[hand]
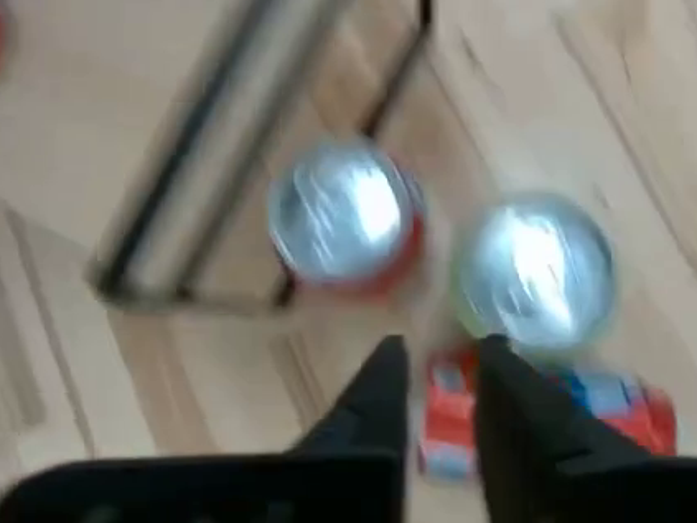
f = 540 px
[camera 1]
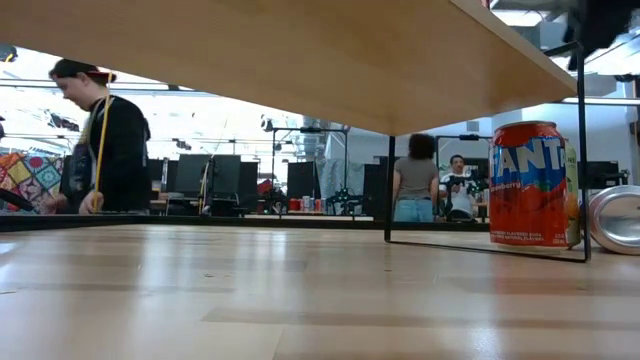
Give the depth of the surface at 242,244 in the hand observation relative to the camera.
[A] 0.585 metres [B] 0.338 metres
B
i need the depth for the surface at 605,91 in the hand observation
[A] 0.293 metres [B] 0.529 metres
A
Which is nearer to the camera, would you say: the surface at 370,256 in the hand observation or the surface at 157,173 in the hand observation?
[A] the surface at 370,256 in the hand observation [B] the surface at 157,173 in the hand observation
B
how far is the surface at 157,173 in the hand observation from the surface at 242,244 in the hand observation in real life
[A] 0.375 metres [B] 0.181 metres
B
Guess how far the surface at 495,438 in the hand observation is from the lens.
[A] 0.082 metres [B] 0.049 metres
A
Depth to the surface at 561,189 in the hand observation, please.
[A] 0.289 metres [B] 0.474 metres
A
